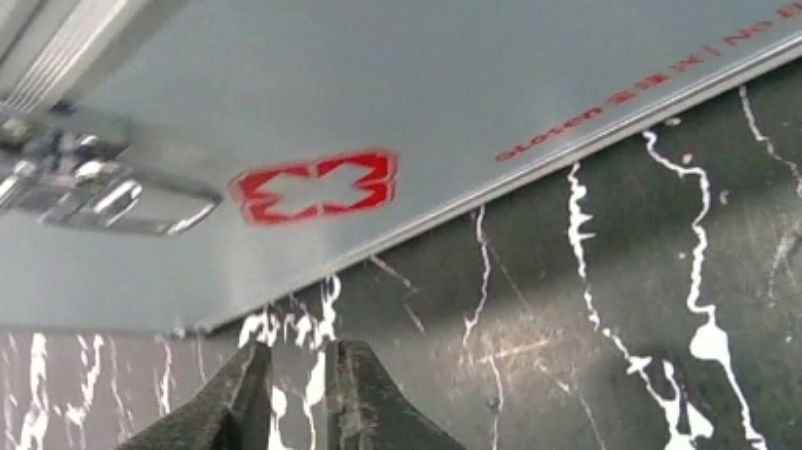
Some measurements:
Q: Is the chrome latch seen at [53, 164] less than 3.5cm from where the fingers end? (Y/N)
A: N
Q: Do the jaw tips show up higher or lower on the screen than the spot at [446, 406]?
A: higher
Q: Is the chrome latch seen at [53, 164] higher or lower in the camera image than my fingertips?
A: higher
